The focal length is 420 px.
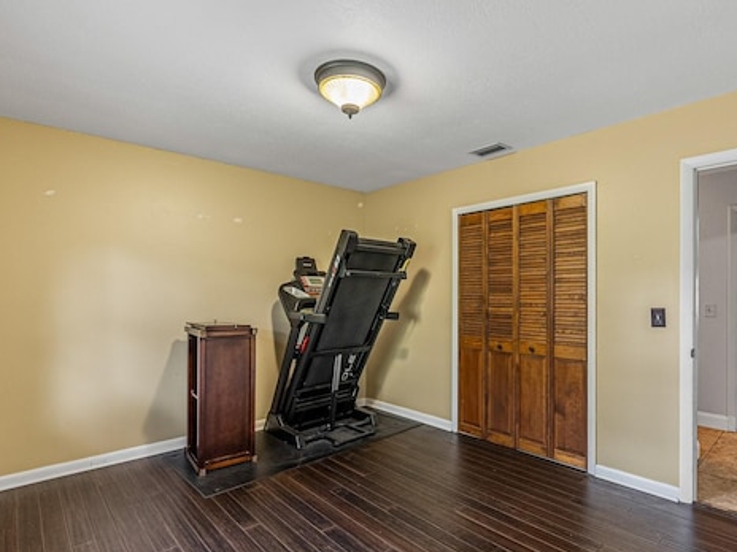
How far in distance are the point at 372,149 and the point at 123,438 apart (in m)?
3.24

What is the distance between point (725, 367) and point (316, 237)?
460 cm

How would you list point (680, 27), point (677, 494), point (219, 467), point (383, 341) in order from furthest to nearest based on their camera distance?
point (383, 341), point (219, 467), point (677, 494), point (680, 27)

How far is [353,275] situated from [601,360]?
2.06 meters

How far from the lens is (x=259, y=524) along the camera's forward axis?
2.49 m

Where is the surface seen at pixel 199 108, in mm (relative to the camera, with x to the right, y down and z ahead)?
(-1128, -1117, 3149)

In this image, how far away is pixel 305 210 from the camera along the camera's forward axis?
16.2ft

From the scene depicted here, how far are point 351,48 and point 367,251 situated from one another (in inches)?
60.3

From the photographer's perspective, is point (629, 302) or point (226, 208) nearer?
point (629, 302)

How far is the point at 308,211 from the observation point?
4.96m

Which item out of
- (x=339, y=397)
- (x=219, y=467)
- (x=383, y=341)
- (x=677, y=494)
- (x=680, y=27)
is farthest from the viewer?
(x=383, y=341)

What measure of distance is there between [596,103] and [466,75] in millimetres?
975

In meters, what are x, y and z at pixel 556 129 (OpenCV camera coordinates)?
(1.46, -1.10, 3.25)

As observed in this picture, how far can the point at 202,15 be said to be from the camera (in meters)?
2.15

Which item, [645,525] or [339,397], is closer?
[645,525]

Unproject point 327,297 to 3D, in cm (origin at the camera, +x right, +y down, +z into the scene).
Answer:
(-31, 20, 354)

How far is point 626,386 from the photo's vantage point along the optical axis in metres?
2.92

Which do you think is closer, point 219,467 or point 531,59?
point 531,59

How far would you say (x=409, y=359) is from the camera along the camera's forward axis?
186 inches

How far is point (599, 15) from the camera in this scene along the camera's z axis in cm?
198

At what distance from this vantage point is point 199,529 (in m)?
2.47

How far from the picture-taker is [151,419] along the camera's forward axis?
12.5 ft

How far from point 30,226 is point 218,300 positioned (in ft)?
4.81
